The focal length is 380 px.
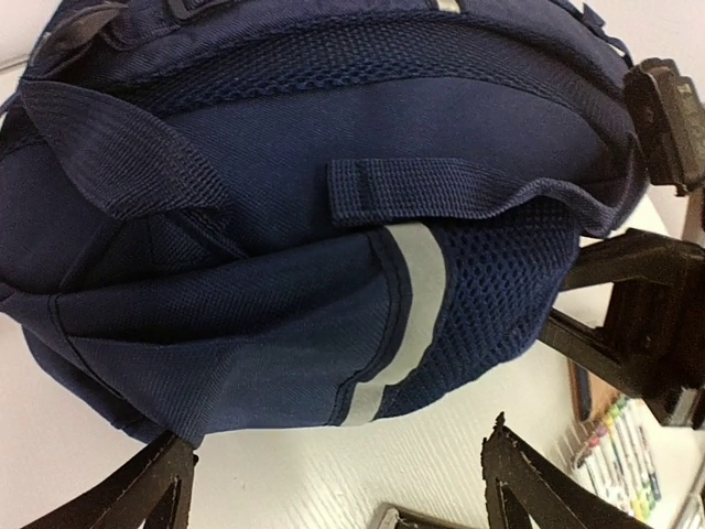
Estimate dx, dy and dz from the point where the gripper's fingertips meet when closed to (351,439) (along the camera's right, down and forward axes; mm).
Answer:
(5, 51, 102)

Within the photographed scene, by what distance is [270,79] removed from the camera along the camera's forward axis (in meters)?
0.10

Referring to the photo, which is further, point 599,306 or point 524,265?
point 599,306

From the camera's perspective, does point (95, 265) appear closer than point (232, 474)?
Yes

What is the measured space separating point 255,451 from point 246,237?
0.450 ft

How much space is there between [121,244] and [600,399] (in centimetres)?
33.5

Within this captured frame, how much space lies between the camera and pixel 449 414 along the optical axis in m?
0.22

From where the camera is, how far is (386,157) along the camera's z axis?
0.10 m

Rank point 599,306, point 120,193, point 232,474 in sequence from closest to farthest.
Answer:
point 120,193 → point 232,474 → point 599,306

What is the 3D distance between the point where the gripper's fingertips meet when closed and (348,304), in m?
0.04

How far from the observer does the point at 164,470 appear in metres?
0.07

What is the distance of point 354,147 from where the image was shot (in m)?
0.10

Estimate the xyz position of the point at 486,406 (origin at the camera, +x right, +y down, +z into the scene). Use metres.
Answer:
(0.097, 0.101, 0.229)

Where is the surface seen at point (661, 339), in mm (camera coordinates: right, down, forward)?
(123, 32, 106)

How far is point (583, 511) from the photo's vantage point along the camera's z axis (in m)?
0.05

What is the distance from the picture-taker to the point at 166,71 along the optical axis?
0.09 meters

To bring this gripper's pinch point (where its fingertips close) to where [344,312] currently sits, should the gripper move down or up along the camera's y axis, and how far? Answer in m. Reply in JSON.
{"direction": "up", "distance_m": 0.038}

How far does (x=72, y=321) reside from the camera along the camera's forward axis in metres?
0.08

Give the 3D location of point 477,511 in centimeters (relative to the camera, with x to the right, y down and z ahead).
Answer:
(8.8, 16.6, 19.5)

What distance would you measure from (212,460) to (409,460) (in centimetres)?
11.3

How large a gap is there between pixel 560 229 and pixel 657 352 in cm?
7.1

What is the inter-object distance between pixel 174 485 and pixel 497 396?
0.22 metres

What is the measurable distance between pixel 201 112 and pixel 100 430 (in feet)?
0.56

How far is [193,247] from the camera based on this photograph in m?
0.09

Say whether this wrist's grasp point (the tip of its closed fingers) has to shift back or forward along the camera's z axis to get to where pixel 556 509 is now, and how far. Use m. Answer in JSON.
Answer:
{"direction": "back", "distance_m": 0.039}

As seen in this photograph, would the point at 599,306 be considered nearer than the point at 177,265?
No

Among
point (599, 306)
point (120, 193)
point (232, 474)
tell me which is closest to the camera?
point (120, 193)
